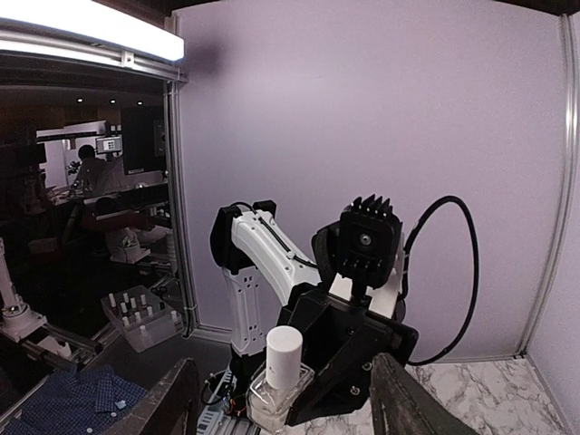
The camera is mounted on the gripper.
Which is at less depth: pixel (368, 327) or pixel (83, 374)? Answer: Measured from the camera, the closer of pixel (368, 327) and pixel (83, 374) is pixel (368, 327).
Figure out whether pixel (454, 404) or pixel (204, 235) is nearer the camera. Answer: Between pixel (204, 235) and pixel (454, 404), the lens is nearest to pixel (454, 404).
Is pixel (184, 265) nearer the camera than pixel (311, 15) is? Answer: no
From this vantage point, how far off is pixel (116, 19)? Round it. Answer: Looking through the camera, pixel (116, 19) is about 0.39 meters away.
